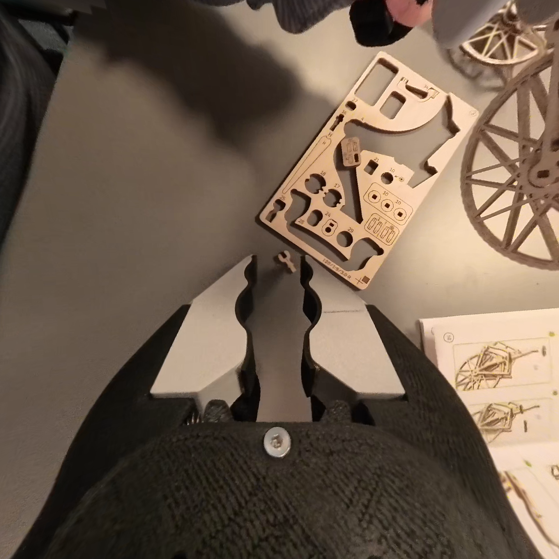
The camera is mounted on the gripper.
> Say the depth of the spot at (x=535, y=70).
approx. 71 mm
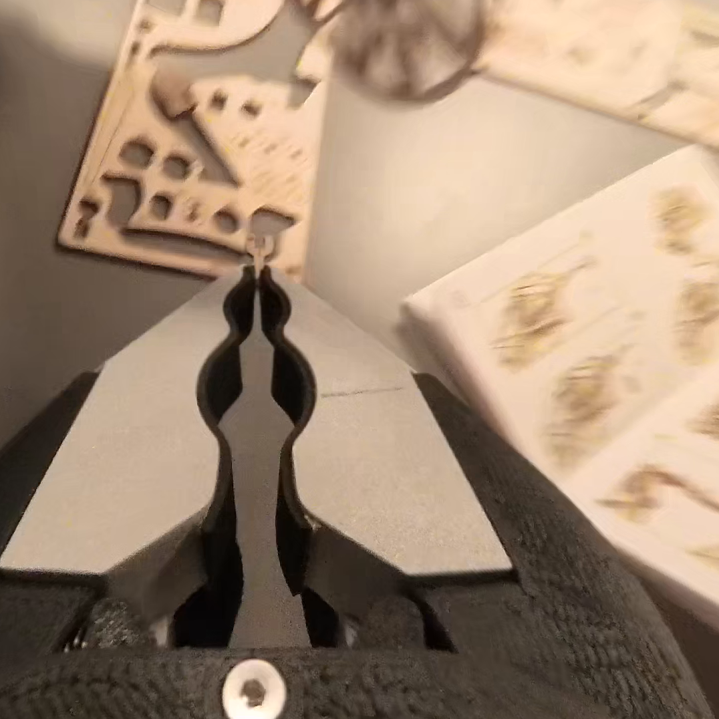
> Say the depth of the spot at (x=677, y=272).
approx. 258 mm
